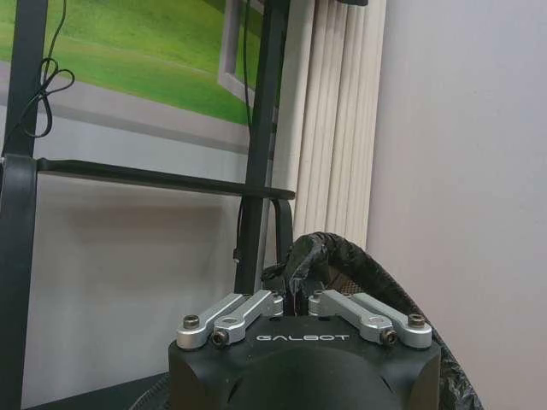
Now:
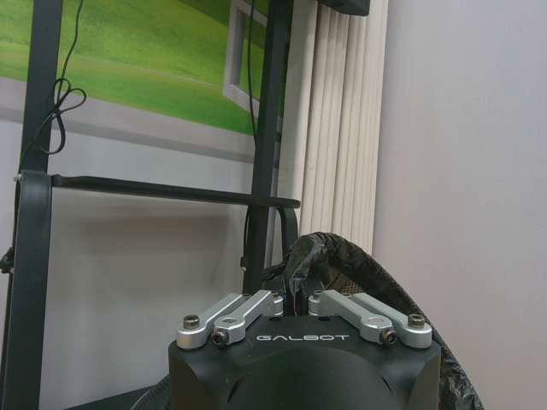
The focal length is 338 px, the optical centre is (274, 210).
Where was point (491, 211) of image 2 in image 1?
[485, 206]
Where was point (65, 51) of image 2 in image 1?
[52, 31]
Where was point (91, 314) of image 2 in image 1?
[79, 305]
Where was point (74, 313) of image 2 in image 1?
[61, 304]
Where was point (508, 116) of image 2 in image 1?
[506, 111]
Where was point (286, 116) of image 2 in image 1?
[282, 107]
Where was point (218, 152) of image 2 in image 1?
[212, 142]
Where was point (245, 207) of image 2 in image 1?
[239, 198]
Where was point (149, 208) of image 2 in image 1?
[140, 198]
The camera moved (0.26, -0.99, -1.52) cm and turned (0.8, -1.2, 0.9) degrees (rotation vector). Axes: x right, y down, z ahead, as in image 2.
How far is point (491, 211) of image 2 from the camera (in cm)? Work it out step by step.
Same point in image 1: (485, 206)
Lens distortion: small
Without the rotation = (485, 206) rotated by (-0.8, 1.2, -0.9) degrees = (495, 207)
Parallax in x = 495 - 491 = 4 px, too small to triangulate
Estimated depth ≈ 92.2 cm
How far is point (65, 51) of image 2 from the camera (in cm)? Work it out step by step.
Same point in image 1: (52, 31)
Lens distortion: small
Without the rotation = (52, 31) rotated by (-0.8, 1.2, -0.9) degrees = (61, 43)
Parallax in y = 43 - 51 = -8 px, too small to triangulate
Estimated depth ≈ 72.7 cm
